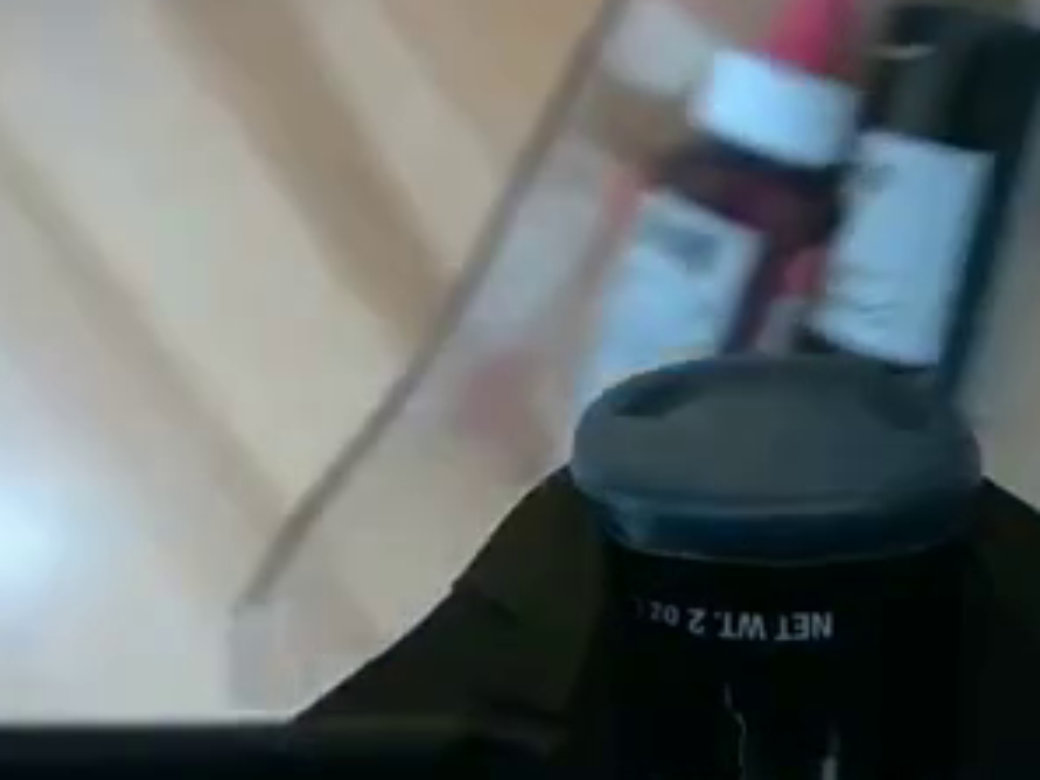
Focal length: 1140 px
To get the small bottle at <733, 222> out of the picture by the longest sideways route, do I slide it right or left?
left
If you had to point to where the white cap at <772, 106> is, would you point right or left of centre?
right
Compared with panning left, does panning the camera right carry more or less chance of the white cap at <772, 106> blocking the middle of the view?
more
